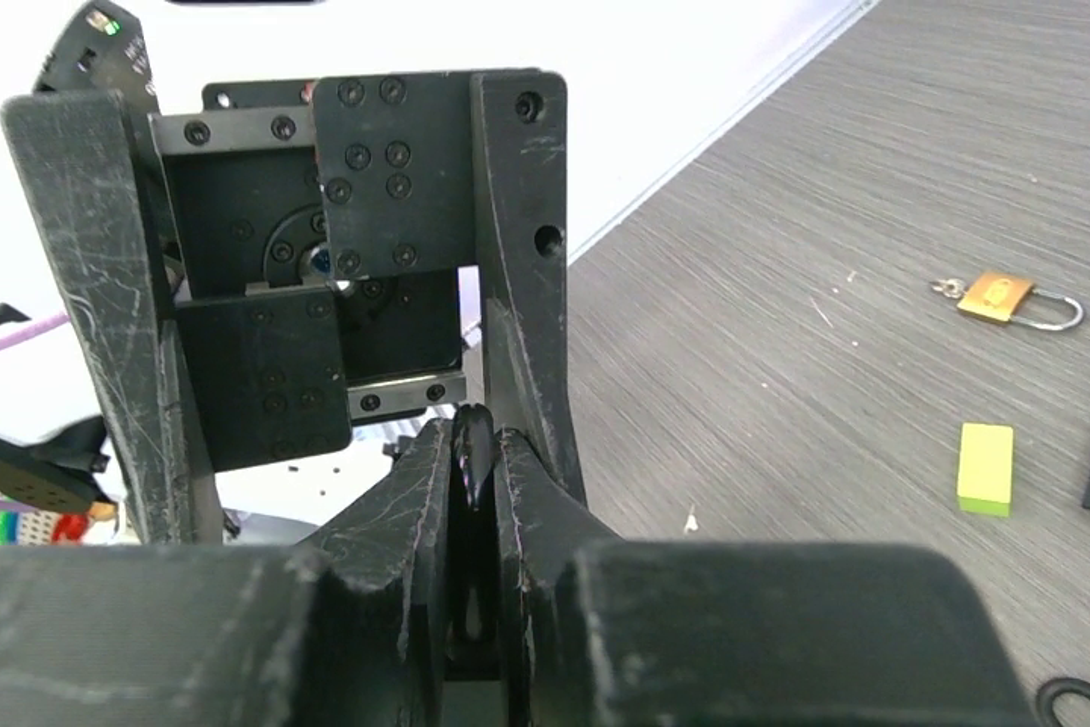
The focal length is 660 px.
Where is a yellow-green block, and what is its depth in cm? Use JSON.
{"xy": [984, 480], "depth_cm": 38.7}
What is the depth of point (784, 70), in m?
0.735
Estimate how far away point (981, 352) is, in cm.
45.0
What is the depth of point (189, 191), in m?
0.162
